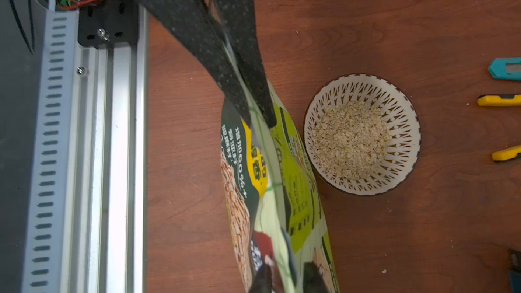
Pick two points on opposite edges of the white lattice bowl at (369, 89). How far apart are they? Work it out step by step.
Actual span ≈ 11.9 cm
Edge pixels: (362, 74), (362, 195)
Span in the image = 195 − 74 = 121 px
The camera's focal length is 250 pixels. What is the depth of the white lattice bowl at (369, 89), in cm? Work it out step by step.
Depth = focal length × actual span ÷ span in the image = 250 × 11.9 ÷ 121 = 24.6 cm
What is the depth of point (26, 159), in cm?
28.8
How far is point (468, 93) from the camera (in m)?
0.311
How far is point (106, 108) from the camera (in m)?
0.300
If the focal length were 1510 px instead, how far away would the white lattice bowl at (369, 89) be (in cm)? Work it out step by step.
Depth = focal length × actual span ÷ span in the image = 1510 × 11.9 ÷ 121 = 148.5 cm
